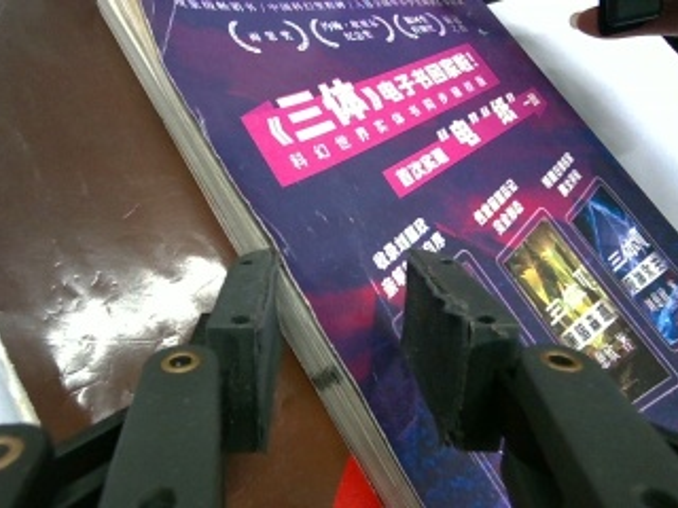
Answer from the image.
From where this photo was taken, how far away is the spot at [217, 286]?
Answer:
10.8 centimeters.
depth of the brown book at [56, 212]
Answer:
10.3 centimeters.
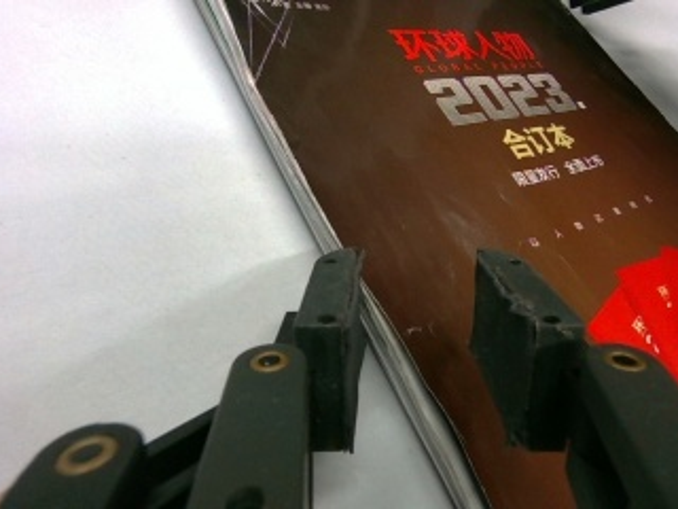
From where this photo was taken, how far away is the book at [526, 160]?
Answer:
16.3 centimeters.
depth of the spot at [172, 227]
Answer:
12.7 centimeters.
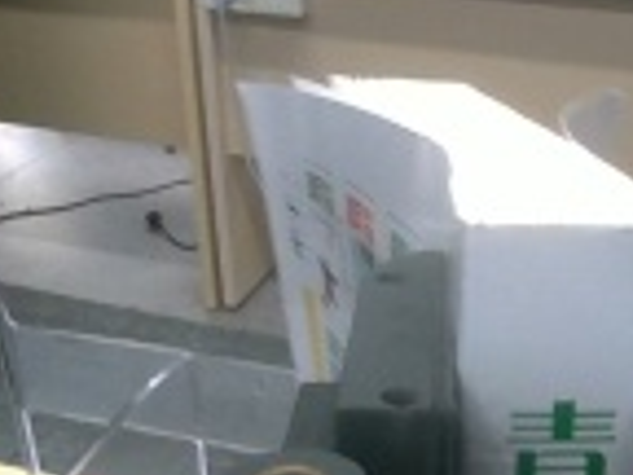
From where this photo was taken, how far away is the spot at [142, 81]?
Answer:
176.0 centimeters.
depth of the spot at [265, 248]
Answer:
195.8 centimeters.
